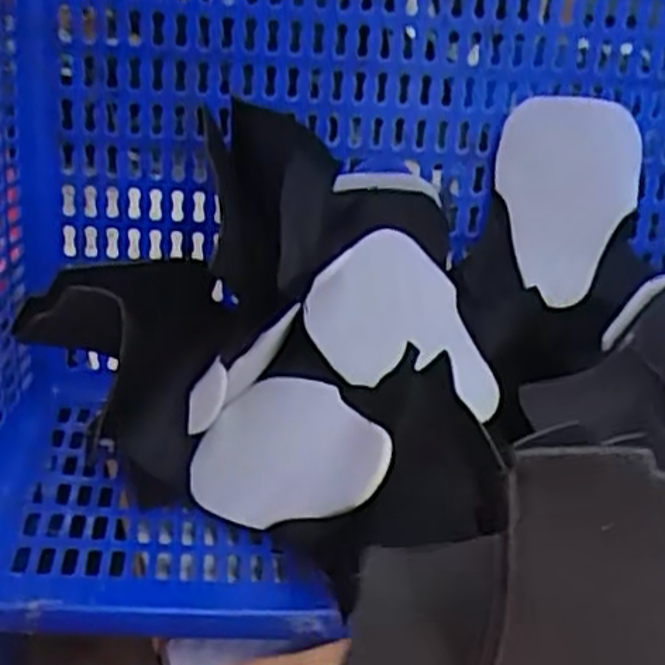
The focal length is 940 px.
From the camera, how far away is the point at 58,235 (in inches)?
25.71

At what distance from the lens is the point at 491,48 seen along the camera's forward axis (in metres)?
0.647

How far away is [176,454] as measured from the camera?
0.578 metres

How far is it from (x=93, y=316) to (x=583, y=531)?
1.103 feet

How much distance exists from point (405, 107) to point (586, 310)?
0.188m

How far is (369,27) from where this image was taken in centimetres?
62.9

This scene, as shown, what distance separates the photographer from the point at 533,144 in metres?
0.657

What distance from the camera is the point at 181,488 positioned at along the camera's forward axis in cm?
58.2

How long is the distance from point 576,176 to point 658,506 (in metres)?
0.447

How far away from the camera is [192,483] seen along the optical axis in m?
0.581

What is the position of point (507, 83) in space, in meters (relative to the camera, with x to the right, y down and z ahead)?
(0.114, -0.163, 0.633)

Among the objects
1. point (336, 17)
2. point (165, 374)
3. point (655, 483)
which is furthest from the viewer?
point (336, 17)

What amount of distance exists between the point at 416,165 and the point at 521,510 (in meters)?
0.431

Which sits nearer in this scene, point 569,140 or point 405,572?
point 405,572

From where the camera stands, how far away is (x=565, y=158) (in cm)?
66.2

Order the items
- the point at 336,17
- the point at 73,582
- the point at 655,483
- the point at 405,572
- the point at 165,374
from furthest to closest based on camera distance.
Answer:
1. the point at 336,17
2. the point at 165,374
3. the point at 73,582
4. the point at 405,572
5. the point at 655,483

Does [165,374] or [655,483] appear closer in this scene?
[655,483]

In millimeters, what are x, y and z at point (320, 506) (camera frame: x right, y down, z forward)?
(-7, 101, 541)

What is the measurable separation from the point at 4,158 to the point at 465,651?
449mm

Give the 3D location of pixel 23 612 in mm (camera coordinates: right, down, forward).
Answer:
(-165, 149, 486)

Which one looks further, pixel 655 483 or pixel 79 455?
pixel 79 455

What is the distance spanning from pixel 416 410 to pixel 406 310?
0.080 meters

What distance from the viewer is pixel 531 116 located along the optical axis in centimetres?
65.2
